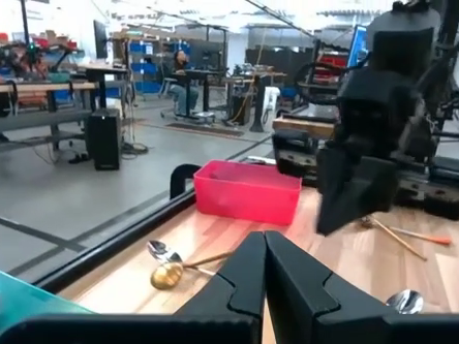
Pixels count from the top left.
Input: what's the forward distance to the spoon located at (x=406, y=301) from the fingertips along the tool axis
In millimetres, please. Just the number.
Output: 212
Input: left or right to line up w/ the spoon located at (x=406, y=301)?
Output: right
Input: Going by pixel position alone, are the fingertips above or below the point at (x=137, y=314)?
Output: above
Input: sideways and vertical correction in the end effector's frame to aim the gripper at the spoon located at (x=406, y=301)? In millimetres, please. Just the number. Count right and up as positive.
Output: 181, -190
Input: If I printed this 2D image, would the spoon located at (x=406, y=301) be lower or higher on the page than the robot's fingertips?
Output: lower
